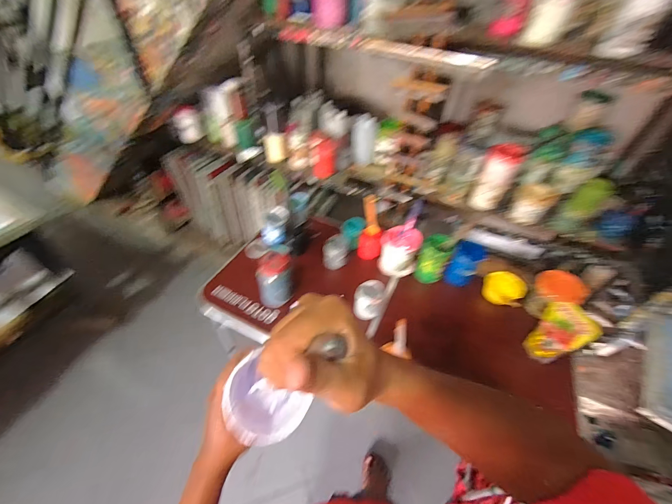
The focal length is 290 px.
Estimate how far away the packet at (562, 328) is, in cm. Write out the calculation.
Endpoints: (527, 354), (595, 320)
Actual span ≈ 22.0 cm
Span in pixels = √((595 - 527)² + (354 - 320)²) = 76 px
Depth = focal length · actual span / span in pixels = 290 · 22.0 / 76 = 83.9 cm
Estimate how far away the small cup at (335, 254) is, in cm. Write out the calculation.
Endpoints: (335, 234), (335, 270)
Actual span ≈ 13.5 cm
Span in pixels = 270 - 234 = 36 px
Depth = focal length · actual span / span in pixels = 290 · 13.5 / 36 = 108.8 cm
